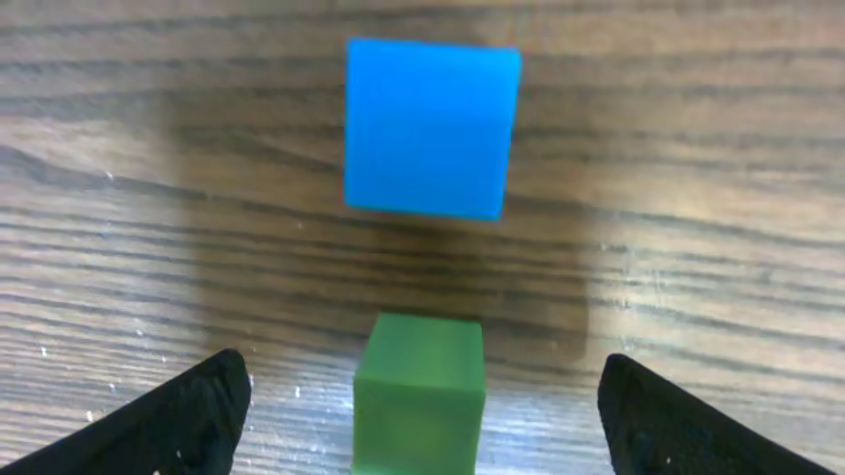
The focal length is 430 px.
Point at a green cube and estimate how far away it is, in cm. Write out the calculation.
Position in the image: (420, 387)
Endpoints: (353, 393), (485, 395)
Apparent span = sqrt((485 - 353)^2 + (395 - 393)^2) = 132 px
Real span: about 2.6 cm
Depth = focal length * real span / apparent span = 430 * 2.6 / 132 = 8.5 cm
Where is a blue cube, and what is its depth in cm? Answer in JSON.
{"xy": [429, 126], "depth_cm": 6.8}
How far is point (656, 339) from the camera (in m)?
0.105
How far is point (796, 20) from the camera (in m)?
0.082
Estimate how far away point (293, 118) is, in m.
0.095
